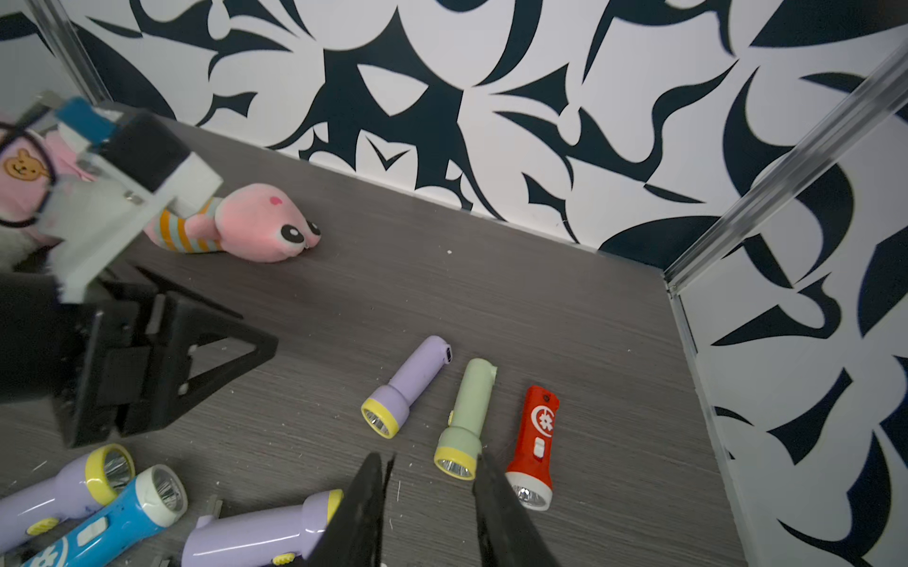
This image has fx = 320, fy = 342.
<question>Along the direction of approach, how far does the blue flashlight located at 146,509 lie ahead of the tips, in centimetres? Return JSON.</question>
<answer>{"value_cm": 8.5}</answer>
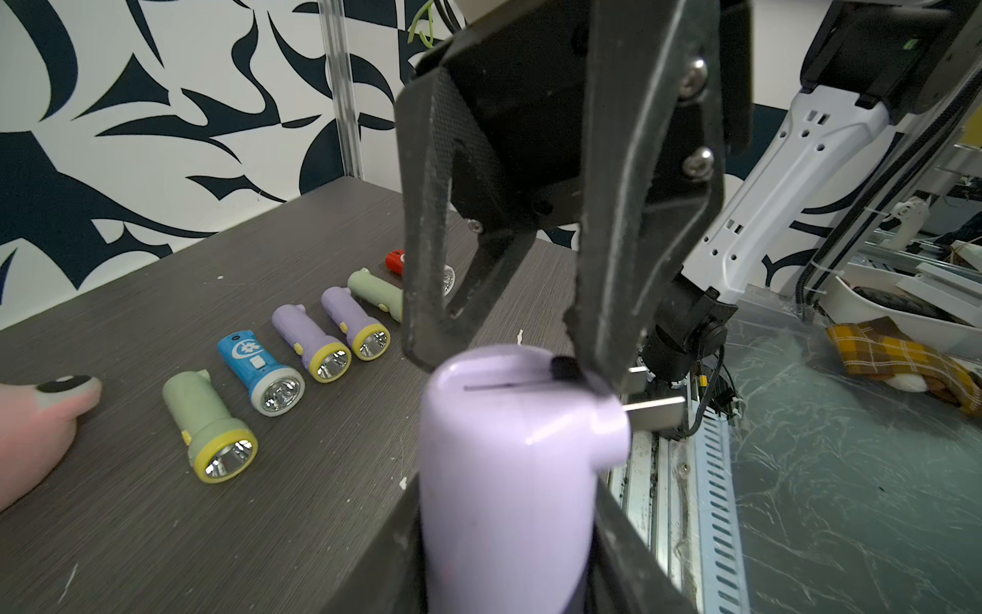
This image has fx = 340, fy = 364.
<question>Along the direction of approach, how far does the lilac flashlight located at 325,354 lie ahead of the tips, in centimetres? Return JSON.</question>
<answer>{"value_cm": 25.6}</answer>
